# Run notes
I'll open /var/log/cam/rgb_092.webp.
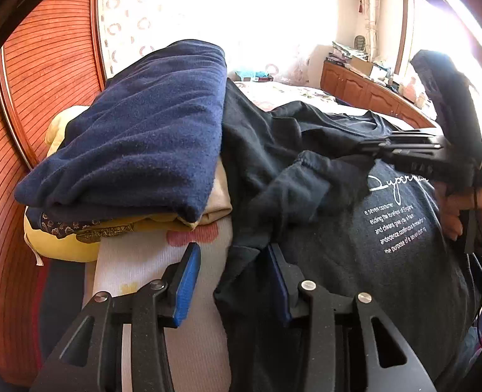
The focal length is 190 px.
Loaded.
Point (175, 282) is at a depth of 8.0cm.
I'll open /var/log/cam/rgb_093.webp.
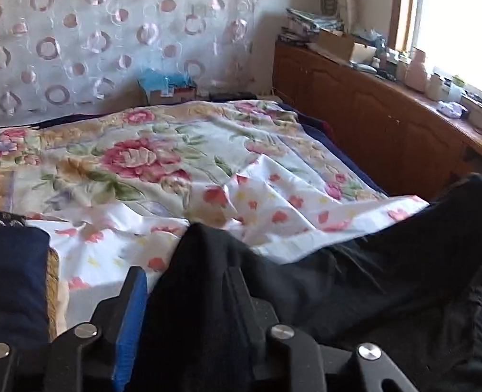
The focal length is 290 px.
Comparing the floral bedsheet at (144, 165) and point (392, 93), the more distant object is point (392, 93).
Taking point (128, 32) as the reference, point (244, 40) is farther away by 33.5cm.
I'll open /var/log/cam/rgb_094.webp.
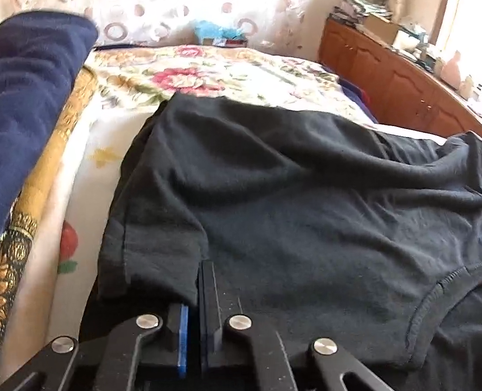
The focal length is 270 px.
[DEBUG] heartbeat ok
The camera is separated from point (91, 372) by 5.7cm.
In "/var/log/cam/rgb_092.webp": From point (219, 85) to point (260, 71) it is 186.5cm.
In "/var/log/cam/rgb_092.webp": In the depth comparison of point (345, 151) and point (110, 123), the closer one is point (110, 123).
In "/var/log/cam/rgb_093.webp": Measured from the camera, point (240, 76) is 193.1cm away.
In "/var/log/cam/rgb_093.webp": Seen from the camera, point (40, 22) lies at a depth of 113.3cm.
